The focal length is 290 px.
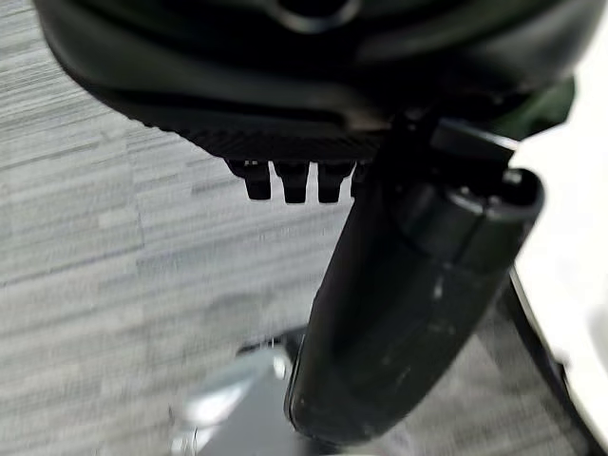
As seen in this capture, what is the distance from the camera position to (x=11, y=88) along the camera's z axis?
0.761 m

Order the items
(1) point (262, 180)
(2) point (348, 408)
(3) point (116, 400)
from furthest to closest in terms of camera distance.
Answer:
(3) point (116, 400) → (1) point (262, 180) → (2) point (348, 408)

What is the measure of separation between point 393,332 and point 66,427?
0.787 metres

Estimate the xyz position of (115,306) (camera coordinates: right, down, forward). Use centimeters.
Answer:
(-42.9, 13.7, 60.7)

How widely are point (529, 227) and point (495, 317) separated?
68.4 cm

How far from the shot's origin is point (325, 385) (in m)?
0.069

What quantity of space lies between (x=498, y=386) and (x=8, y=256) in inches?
42.44

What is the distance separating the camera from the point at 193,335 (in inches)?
23.39

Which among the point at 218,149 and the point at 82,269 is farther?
the point at 82,269

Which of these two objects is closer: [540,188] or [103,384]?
[540,188]

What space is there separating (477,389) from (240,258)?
21.75 inches

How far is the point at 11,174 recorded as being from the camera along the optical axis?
68.5 centimetres

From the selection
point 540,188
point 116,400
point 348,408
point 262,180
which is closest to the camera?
point 540,188

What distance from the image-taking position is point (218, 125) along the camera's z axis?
0.062 m

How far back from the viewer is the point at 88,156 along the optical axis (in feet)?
2.310

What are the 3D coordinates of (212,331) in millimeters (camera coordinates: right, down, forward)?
(-221, 186, 597)

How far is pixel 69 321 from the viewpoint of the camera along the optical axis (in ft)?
1.963

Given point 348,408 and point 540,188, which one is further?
point 348,408

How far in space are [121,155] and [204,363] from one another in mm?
538

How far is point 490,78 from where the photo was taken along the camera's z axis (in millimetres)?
46

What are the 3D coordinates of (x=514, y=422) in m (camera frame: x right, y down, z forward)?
(0.378, 0.351, 0.561)

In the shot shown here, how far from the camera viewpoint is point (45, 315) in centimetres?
60.0

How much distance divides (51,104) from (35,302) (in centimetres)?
52.1
